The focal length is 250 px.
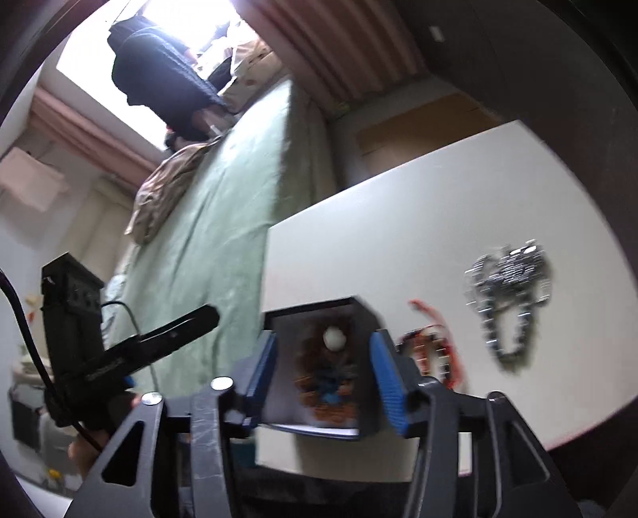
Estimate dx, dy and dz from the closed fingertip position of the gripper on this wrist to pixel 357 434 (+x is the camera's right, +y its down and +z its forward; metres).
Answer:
(0.023, 0.073, 0.013)

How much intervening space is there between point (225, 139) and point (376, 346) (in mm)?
1338

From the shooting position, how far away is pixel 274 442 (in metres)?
0.226

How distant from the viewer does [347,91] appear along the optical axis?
49.39 inches

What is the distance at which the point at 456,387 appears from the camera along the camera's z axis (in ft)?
0.537

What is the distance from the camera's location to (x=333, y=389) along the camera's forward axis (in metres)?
0.205

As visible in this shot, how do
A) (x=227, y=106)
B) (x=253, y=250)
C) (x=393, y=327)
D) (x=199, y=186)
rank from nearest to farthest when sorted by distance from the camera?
(x=393, y=327)
(x=253, y=250)
(x=199, y=186)
(x=227, y=106)

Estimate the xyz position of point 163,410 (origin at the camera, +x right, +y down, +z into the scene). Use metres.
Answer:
(-0.053, 0.045, 0.060)

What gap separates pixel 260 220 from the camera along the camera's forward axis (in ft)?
1.472

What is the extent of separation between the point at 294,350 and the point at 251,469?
184mm

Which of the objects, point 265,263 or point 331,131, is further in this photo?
point 331,131

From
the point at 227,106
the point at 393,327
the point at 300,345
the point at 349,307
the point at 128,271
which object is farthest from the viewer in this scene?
the point at 128,271

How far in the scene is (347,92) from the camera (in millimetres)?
1262

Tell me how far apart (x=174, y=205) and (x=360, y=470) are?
1308 mm

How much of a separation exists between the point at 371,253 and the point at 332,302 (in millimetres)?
95

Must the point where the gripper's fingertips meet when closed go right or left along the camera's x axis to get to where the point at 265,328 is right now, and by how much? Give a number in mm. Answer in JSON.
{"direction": "left", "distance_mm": 57}

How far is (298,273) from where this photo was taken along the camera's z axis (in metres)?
0.324

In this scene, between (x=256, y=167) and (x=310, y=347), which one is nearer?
(x=310, y=347)

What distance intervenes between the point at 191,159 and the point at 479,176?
1.498 metres

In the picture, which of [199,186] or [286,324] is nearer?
[286,324]

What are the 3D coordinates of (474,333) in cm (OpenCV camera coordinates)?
(12.8, 5.0, 17.5)

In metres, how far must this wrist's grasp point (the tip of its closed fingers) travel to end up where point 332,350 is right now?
0.091

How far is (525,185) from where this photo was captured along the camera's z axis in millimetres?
186

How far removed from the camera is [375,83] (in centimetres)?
117.7

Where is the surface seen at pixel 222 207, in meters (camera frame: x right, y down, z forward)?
(-0.263, -0.176, 0.598)

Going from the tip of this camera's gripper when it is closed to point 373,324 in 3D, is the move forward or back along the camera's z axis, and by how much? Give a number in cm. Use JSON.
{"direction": "forward", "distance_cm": 8.0}

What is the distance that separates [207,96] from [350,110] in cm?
91.5
